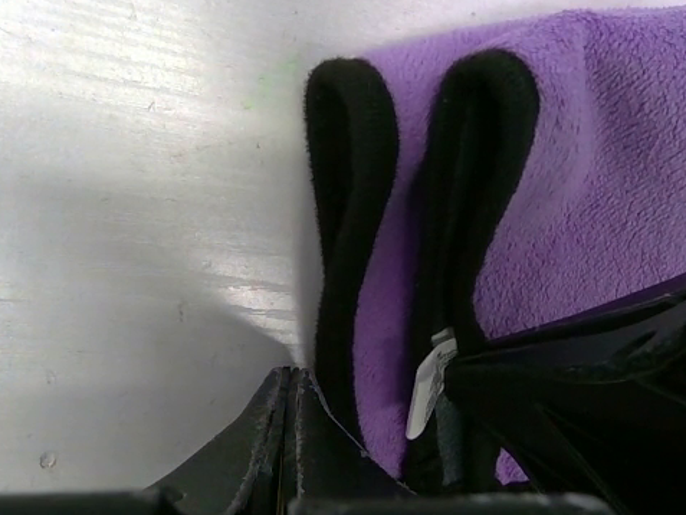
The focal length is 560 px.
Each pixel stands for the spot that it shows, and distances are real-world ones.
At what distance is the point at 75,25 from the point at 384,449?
125 millimetres

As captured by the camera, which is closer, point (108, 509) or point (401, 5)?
point (108, 509)

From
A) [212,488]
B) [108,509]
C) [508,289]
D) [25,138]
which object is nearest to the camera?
[108,509]

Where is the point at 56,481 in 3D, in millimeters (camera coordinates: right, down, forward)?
(-68, 53, 128)

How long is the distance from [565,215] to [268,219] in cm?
8.2

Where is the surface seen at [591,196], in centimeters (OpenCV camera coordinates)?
(6.8, -1.7, 15.7)

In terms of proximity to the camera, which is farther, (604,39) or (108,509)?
(604,39)

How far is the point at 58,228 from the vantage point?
0.118 m

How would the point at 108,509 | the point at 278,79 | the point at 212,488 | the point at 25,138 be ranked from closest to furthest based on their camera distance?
1. the point at 108,509
2. the point at 212,488
3. the point at 25,138
4. the point at 278,79

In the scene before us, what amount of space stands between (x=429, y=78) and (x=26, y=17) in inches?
3.28

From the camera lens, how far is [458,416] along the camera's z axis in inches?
5.95

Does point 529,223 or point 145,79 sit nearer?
point 145,79

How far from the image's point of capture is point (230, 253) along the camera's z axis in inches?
5.36

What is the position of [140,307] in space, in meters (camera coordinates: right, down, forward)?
(-0.047, 0.012, 0.129)

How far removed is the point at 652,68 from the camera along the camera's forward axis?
0.143 metres

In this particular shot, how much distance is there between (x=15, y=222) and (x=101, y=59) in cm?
3.8

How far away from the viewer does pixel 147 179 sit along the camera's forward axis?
0.408 feet

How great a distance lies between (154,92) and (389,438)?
0.105 metres

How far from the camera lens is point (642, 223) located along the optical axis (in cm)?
16.3

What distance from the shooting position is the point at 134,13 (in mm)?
117

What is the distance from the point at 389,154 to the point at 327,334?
47mm

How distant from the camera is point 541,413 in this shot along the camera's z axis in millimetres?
118

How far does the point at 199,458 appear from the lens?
0.085 meters
